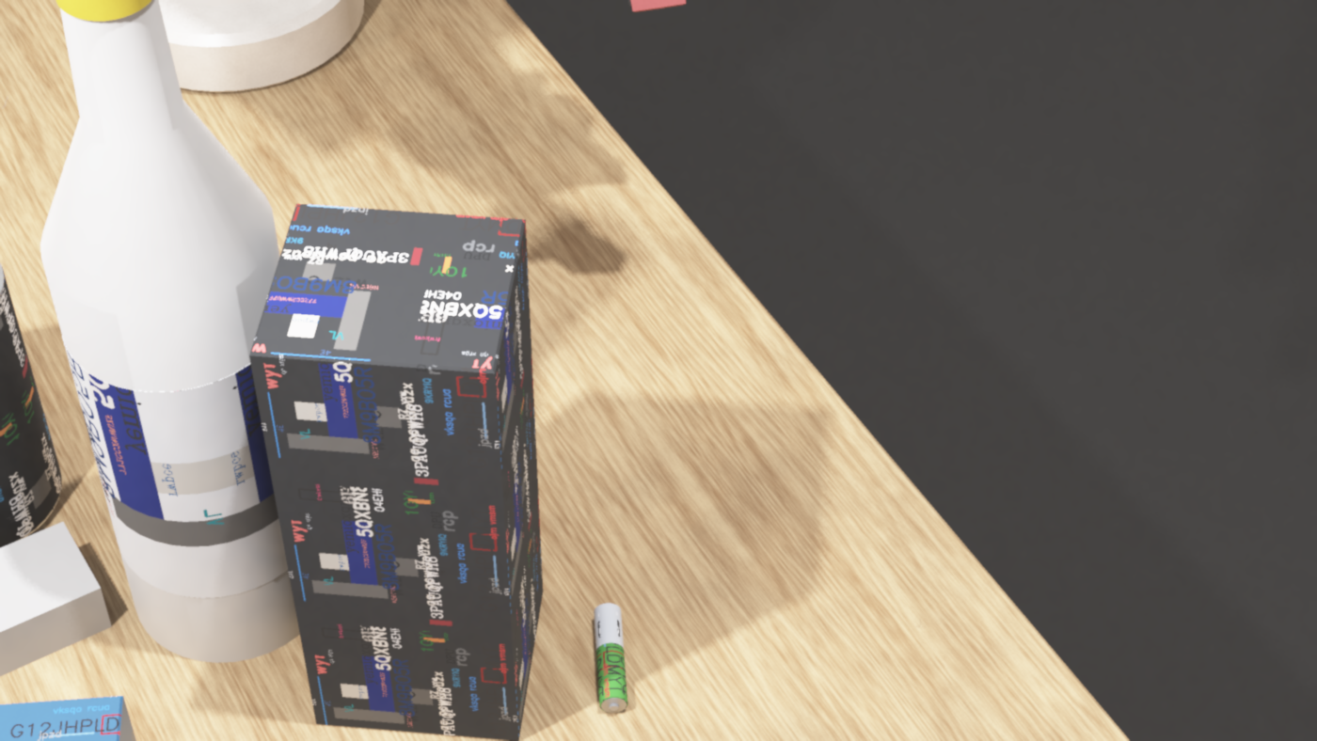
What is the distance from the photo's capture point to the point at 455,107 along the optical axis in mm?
1056

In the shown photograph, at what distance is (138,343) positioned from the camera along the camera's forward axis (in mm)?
703

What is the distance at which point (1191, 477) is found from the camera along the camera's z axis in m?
1.909

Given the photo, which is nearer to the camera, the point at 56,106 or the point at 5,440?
the point at 5,440

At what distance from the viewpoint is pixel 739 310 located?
0.961m

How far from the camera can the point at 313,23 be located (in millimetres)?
1053

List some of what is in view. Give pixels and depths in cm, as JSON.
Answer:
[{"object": "battery", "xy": [610, 658], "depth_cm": 81.8}]

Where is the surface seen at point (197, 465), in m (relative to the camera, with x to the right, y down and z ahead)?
(-0.158, 0.033, 0.747)

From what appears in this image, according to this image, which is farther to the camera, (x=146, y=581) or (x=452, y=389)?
(x=146, y=581)

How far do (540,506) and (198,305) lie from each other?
224 mm

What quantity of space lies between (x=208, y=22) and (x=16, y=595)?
339 mm

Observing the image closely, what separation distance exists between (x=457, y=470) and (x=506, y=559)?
0.046m

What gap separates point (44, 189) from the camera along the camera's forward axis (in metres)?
1.012

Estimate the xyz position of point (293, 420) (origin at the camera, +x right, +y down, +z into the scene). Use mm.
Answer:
(-115, 16, 686)

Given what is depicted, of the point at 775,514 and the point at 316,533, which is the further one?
the point at 775,514

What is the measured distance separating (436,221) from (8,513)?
0.252m

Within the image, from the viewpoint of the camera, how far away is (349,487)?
0.707 metres

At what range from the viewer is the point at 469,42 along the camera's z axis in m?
1.091
